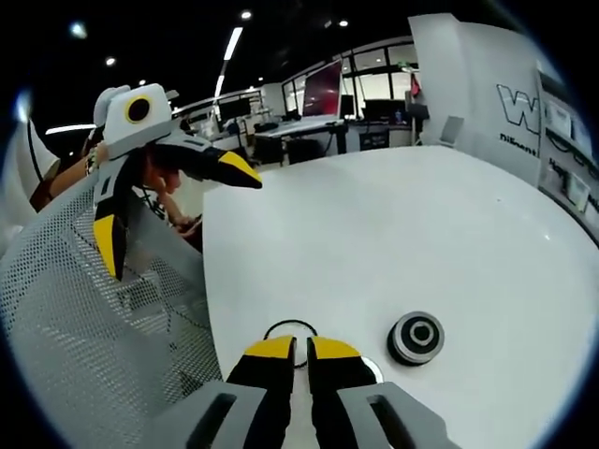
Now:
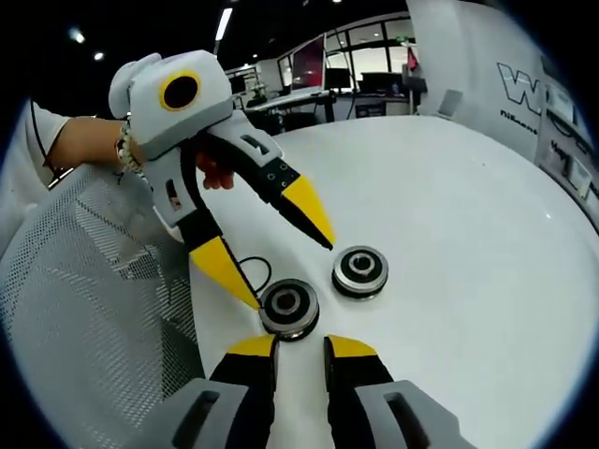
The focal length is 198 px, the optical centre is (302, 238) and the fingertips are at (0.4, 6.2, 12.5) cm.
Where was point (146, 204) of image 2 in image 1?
[146, 230]
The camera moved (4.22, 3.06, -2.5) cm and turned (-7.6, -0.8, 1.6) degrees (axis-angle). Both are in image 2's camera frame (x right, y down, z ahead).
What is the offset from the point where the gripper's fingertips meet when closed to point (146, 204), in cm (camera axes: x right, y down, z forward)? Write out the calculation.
Same point in image 1: (146, 230)
Lens distortion: too large to triangulate
Estimated depth ≈ 20.0 cm
Right of the camera ≈ -20.6 cm
Down from the camera ≈ -4.5 cm
From the fingertips = (right, down, depth) − fingertips = (-20.6, -4.5, 20.0) − (0.4, 6.2, 12.5) = (-21.0, -10.7, 7.5) cm
Between the fingers? no
